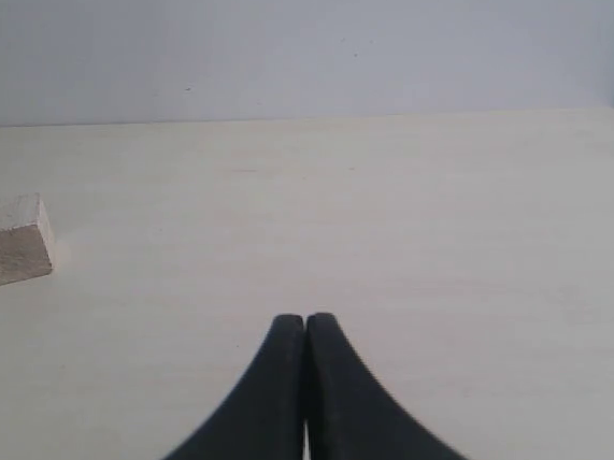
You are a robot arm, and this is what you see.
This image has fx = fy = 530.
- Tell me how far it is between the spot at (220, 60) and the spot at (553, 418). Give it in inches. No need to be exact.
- Looks like 20 inches.
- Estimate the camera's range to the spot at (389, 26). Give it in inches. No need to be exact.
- The spot at (389, 26) sits about 25 inches away.
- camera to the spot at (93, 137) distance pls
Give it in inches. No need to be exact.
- 26 inches.
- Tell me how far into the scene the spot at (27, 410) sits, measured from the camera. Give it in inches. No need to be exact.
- 13 inches from the camera.
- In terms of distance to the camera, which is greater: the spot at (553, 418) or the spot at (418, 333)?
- The spot at (418, 333).
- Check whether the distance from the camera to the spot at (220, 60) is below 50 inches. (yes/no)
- Yes
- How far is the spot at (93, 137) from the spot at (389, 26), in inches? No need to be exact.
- roughly 15 inches
